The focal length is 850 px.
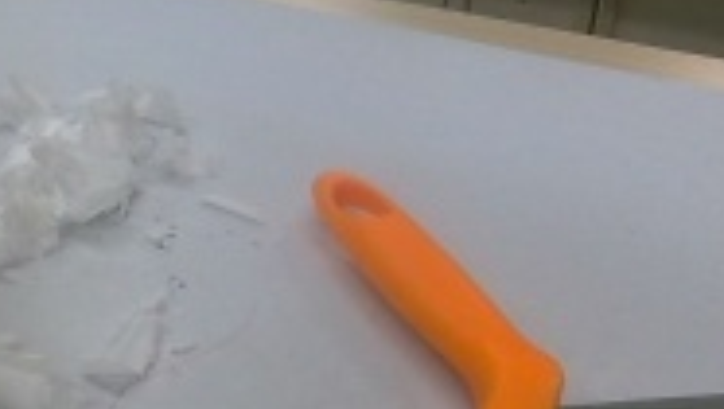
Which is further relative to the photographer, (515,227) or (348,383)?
(515,227)

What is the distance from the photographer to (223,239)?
265mm

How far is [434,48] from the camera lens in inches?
16.66

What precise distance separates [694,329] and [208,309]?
0.14 metres

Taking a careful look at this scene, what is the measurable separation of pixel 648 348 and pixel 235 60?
232 mm

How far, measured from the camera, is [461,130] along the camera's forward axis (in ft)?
1.13

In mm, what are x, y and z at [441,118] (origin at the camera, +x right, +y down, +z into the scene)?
(32, -35, 353)

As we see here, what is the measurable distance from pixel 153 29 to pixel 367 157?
0.533 ft

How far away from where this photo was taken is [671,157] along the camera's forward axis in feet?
1.11

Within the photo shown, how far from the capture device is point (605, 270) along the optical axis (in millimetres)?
269

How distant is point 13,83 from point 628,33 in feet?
4.24

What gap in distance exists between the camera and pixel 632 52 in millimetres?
493

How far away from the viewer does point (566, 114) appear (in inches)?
14.36

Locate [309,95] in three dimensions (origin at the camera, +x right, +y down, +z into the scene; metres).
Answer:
(-0.023, -0.047, 0.364)

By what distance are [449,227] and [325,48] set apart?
16.0 centimetres

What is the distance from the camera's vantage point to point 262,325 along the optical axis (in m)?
0.23

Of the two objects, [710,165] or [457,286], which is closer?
[457,286]

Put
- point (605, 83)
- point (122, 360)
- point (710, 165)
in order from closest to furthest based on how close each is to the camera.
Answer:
point (122, 360) < point (710, 165) < point (605, 83)

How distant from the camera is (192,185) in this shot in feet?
0.96

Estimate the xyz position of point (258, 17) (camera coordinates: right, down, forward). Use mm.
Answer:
(-55, -99, 444)

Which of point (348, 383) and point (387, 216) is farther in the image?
point (387, 216)

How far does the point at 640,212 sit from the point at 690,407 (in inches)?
4.44

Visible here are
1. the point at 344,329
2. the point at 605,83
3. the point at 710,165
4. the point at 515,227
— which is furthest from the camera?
the point at 605,83
